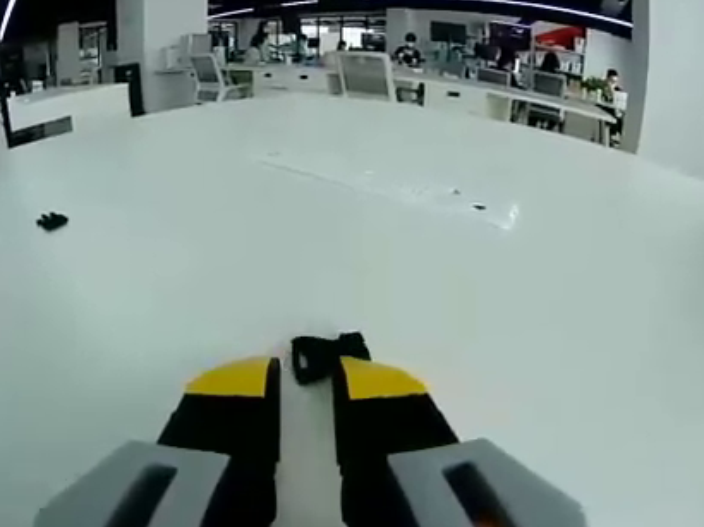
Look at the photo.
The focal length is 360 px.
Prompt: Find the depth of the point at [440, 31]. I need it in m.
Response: 3.993

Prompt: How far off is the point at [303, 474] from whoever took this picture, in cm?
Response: 10.3

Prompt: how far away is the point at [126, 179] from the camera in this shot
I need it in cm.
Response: 31.3

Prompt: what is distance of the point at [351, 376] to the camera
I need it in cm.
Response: 10.2

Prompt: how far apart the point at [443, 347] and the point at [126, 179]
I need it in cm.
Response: 33.5

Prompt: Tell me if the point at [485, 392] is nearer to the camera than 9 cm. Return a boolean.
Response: false

